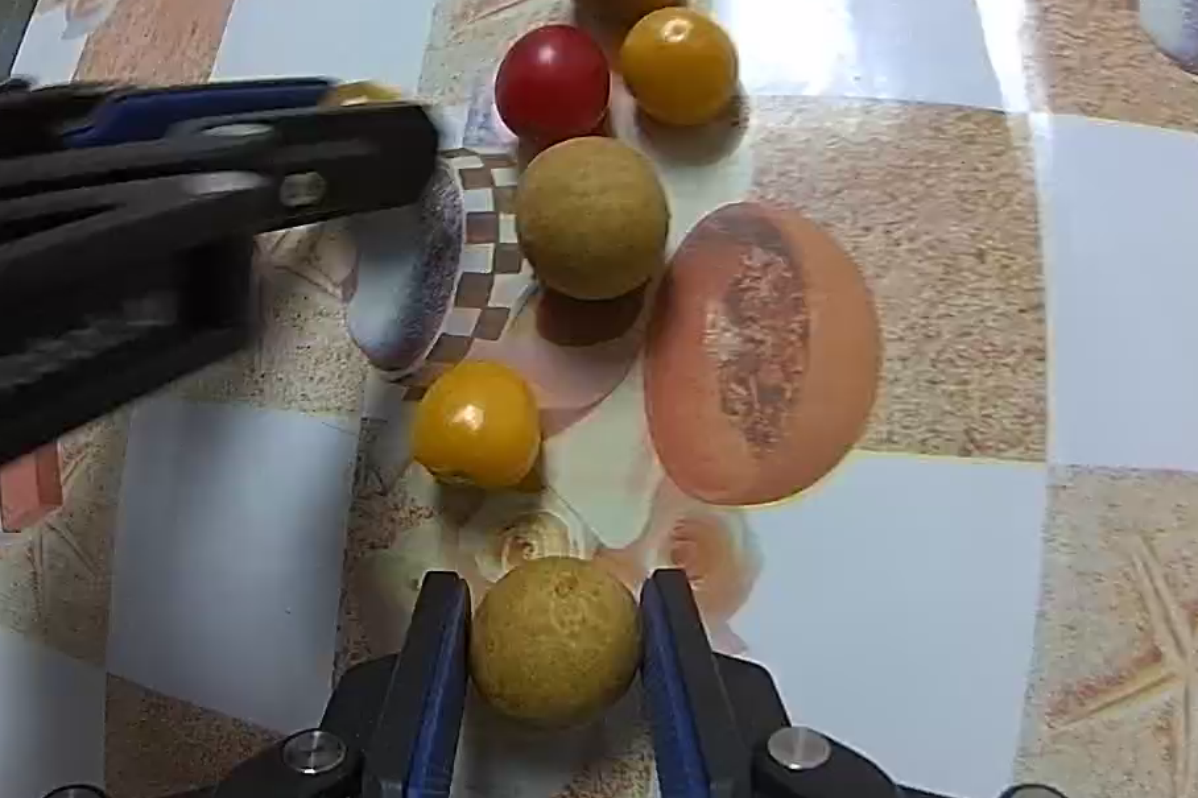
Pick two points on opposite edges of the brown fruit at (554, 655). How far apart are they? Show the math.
True size ≈ 2.5 cm
Endpoints: (554, 555), (554, 726)
Apparent size = 726 - 555 = 171 px
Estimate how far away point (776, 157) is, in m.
0.142
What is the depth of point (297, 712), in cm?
14.9
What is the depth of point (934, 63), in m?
0.135
